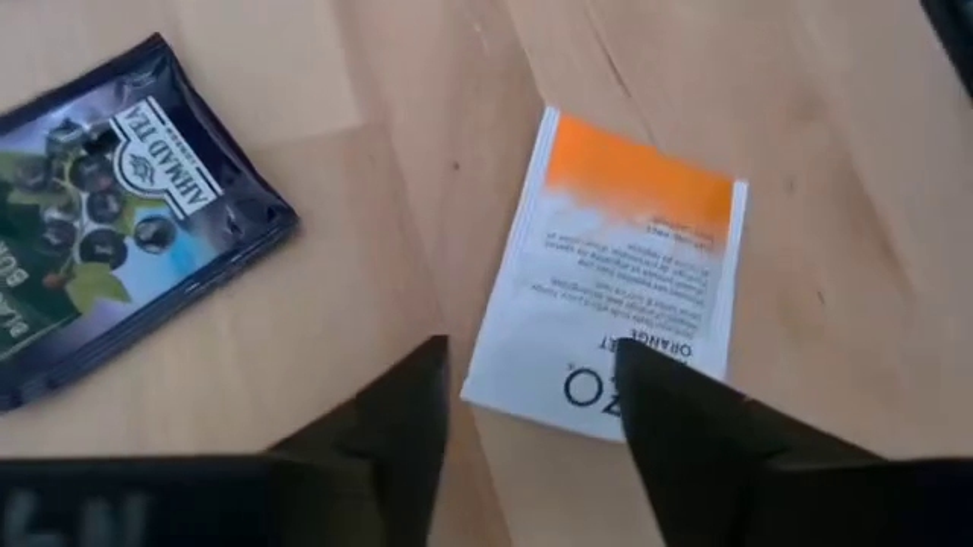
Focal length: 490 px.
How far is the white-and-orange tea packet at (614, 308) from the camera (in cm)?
14.1
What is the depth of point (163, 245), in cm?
11.8
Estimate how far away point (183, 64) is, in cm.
13.1
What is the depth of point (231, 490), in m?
0.04
